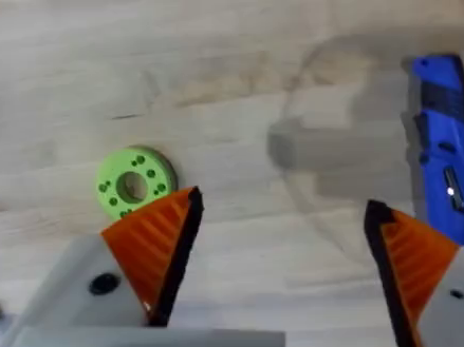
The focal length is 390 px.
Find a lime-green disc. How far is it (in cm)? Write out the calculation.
Location: (135, 175)
Edges: (98, 194), (167, 160)
Span in the image = sqrt((167 - 98)^2 + (194 - 160)^2) = 77 px
Real span ≈ 8.9 cm
Distance = focal length * real span / span in the image = 390 * 8.9 / 77 = 45.1 cm
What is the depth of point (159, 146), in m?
0.438
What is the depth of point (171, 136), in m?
0.434
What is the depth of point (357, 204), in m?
0.424
